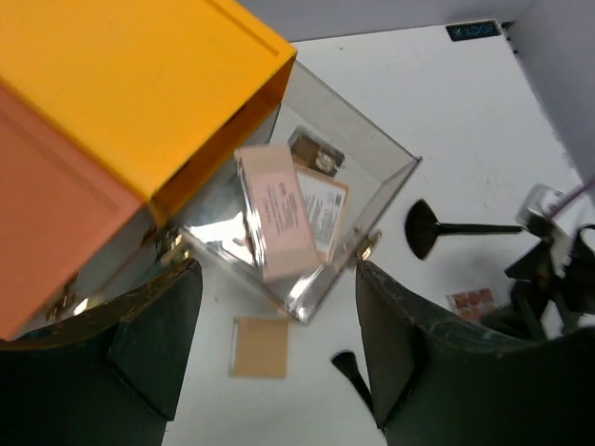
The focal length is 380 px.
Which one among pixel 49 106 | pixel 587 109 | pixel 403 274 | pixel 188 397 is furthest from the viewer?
pixel 587 109

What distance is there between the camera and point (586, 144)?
0.652m

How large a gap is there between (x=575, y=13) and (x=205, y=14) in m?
0.660

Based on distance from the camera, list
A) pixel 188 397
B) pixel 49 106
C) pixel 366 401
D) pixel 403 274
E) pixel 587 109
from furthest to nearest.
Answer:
pixel 587 109 > pixel 403 274 > pixel 366 401 > pixel 188 397 > pixel 49 106

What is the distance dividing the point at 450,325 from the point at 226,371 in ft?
1.304

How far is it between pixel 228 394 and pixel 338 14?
54.2 centimetres

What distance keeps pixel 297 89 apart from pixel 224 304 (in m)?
0.263

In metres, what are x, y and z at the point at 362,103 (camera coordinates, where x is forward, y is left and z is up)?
(0.572, -0.099, 0.183)

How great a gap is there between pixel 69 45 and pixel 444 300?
495 mm

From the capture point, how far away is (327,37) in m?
0.594

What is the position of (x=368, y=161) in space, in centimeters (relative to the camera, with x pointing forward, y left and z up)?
(32.2, -6.1, 5.3)

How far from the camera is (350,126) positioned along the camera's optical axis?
31.7 cm

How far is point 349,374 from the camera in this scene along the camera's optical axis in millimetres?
452

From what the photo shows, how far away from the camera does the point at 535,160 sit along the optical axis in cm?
61.2

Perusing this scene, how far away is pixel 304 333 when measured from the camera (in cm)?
46.0

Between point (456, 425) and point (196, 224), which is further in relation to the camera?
point (196, 224)

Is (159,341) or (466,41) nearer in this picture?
(159,341)

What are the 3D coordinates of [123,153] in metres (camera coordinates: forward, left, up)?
(0.237, 0.112, 0.045)

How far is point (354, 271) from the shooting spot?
0.498 metres

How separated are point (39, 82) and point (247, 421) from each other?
1.259ft

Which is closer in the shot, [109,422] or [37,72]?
[109,422]

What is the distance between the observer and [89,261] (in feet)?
0.723

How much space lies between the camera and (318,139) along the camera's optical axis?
1.102 feet
